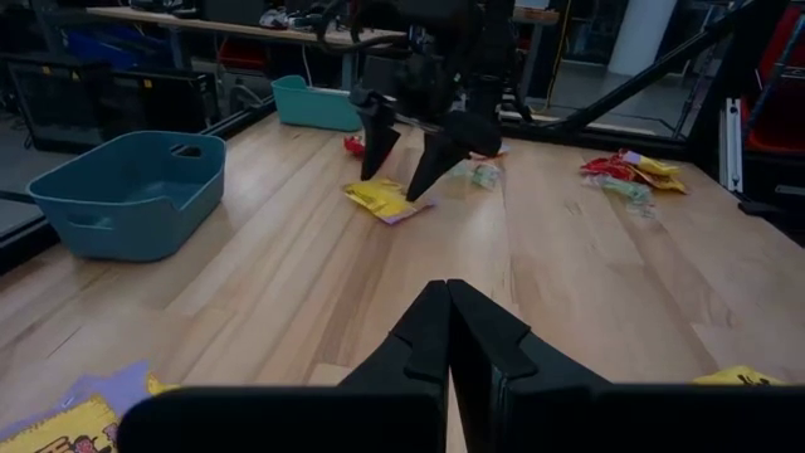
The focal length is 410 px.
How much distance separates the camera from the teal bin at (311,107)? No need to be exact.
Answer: 64 centimeters
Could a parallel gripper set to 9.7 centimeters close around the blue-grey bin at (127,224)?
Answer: no
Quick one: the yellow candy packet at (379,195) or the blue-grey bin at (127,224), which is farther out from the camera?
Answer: the yellow candy packet
